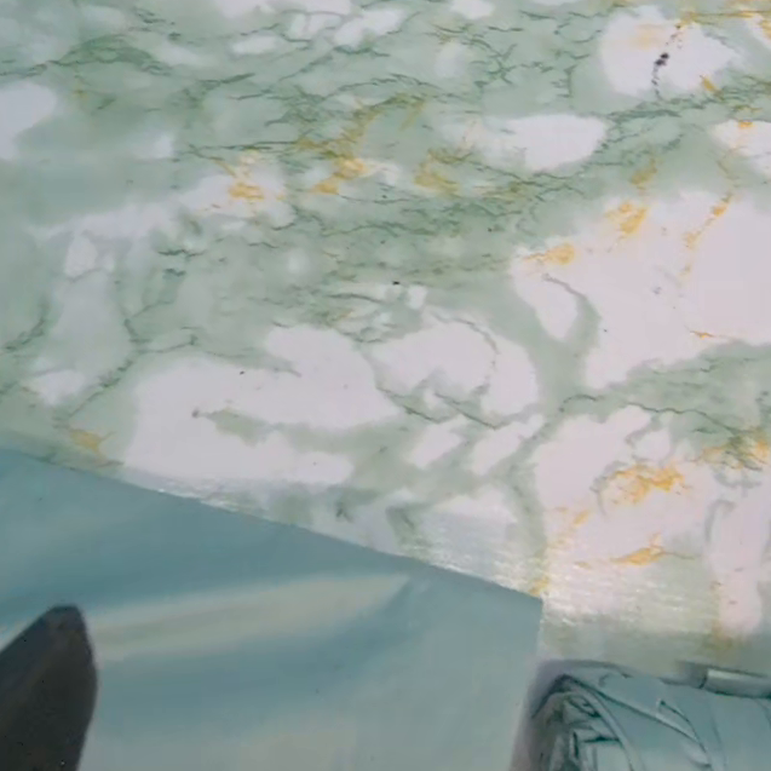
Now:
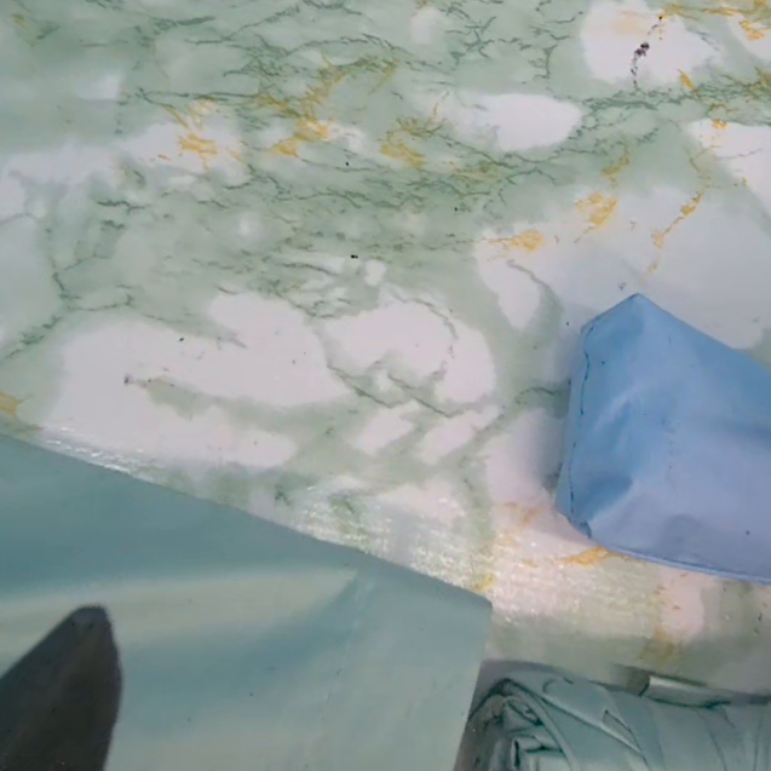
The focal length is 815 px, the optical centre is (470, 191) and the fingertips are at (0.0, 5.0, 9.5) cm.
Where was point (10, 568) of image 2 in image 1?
[91, 588]
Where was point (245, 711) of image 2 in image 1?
[311, 708]
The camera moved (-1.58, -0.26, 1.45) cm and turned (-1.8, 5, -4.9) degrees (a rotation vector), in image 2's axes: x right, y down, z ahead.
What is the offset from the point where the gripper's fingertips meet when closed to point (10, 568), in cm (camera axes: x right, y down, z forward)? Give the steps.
Match in image 1: (91, 588)
Lens distortion: small, but non-square pixels can throw off triangulation
Depth: about 20.3 cm
Right of the camera: about -11.5 cm
Down from the camera: about 8.9 cm
Offset = (right, down, depth) - fingertips = (-11.5, 8.9, 20.3) - (0.0, 5.0, 9.5) = (-11.5, 3.9, 10.8) cm
Between the fingers? no
